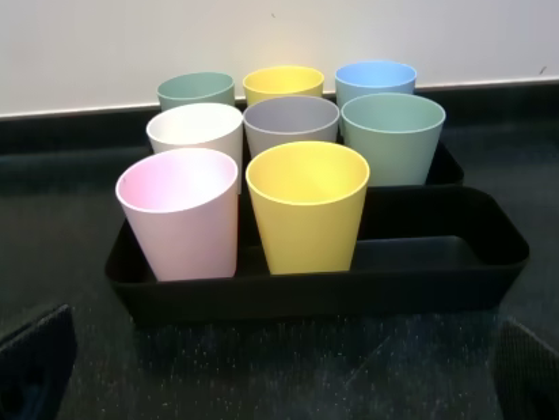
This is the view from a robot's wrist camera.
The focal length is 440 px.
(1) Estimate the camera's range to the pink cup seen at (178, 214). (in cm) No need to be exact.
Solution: 24cm
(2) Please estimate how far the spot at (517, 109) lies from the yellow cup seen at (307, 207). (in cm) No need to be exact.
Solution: 37cm
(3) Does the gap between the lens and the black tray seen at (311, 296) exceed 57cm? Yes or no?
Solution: No
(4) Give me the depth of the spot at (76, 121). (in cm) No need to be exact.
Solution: 48cm
